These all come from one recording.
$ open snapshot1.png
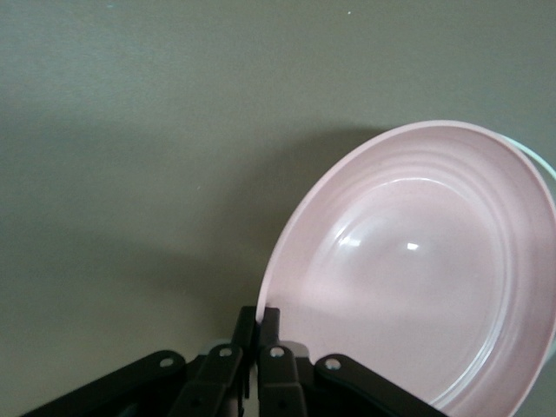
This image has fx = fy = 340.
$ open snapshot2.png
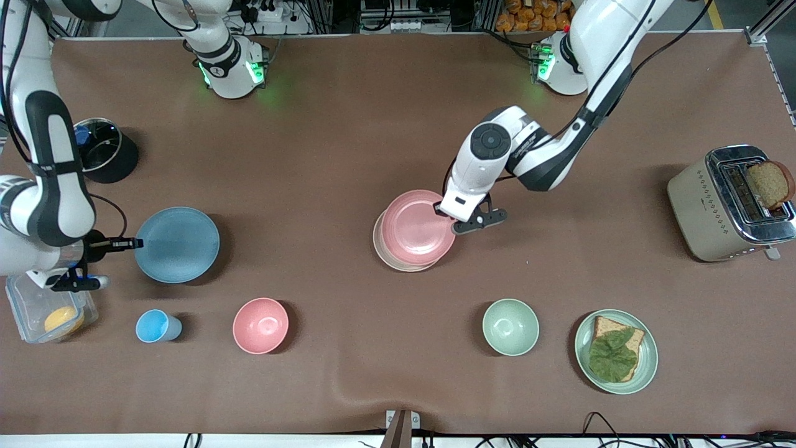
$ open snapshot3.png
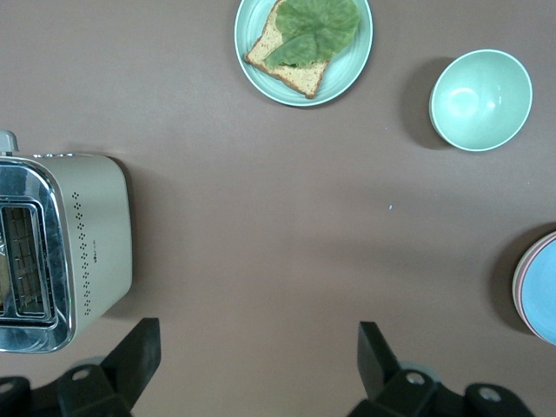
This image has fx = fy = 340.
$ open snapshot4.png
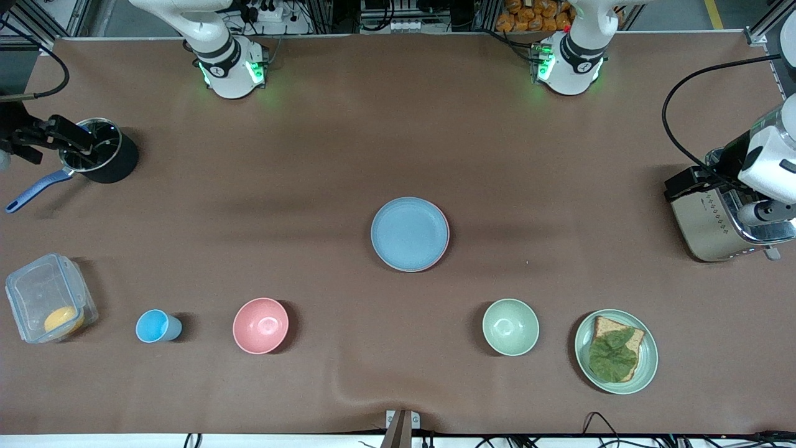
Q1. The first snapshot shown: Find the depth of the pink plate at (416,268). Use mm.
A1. Depth: 202 mm.

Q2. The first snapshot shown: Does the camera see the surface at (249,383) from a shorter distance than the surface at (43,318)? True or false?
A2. true

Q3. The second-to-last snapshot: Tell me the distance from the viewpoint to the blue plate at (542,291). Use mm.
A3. Looks like 524 mm.

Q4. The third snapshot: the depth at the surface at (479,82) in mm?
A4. Estimated at 486 mm.

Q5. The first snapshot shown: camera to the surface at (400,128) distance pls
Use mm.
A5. It's about 167 mm away.

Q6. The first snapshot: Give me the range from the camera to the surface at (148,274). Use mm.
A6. 225 mm from the camera.

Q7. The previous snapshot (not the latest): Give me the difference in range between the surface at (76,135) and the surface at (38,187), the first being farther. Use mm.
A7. My estimate is 163 mm.

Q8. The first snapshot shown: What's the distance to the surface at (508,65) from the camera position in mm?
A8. The camera is 213 mm from the surface at (508,65).

